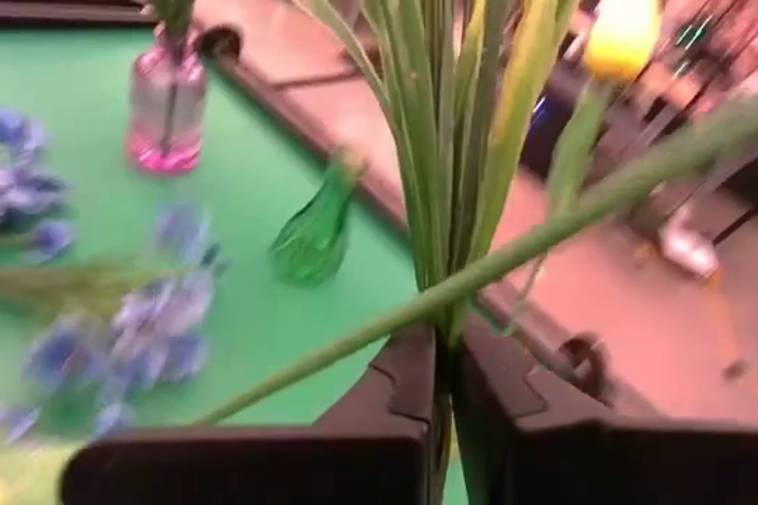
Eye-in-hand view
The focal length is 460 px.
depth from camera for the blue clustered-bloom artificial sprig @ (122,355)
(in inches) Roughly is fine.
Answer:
11in
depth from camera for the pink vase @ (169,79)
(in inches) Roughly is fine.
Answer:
15in
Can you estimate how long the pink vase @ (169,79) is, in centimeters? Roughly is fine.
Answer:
12cm
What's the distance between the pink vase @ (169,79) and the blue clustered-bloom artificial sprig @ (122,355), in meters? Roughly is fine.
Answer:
0.23m
